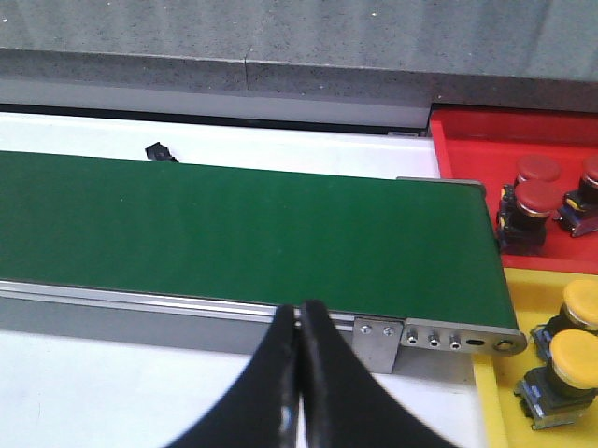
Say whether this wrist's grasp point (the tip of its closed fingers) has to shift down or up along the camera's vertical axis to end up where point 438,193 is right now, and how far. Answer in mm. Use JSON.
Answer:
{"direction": "up", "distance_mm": 49}

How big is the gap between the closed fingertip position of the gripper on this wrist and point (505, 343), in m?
0.241

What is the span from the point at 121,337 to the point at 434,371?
0.248 metres

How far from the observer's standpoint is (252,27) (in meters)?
0.601

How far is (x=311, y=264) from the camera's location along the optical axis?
0.347m

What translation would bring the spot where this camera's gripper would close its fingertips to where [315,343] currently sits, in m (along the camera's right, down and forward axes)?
(0.001, -0.006, -0.026)

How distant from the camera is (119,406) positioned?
341mm

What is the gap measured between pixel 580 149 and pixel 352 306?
0.412 meters

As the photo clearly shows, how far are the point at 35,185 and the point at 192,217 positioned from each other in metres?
0.152

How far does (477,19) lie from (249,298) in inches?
20.40

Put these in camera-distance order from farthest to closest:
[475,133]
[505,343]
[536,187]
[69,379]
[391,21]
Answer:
[391,21] → [475,133] → [536,187] → [69,379] → [505,343]

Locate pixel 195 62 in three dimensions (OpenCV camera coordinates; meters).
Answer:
(-0.117, -0.176, 0.539)

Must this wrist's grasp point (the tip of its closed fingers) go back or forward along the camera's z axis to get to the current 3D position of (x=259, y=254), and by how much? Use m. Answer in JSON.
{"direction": "forward", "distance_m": 0.238}

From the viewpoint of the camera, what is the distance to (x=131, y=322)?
1.151 ft

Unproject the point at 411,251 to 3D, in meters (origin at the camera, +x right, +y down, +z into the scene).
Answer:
(0.090, 0.030, 0.357)

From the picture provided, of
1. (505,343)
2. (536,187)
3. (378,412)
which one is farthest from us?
(536,187)

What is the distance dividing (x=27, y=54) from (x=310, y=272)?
1.517 ft

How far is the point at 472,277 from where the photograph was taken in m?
0.338

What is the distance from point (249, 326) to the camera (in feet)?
1.103

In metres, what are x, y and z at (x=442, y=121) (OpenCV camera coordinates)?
(0.178, -0.112, 0.563)

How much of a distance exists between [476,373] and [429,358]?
4.5 centimetres

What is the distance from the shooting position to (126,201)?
0.397 meters

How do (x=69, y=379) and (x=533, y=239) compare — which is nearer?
(x=69, y=379)

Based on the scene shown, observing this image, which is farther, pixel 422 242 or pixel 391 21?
pixel 391 21

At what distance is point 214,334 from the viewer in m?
0.351

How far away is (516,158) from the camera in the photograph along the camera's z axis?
1.811 ft
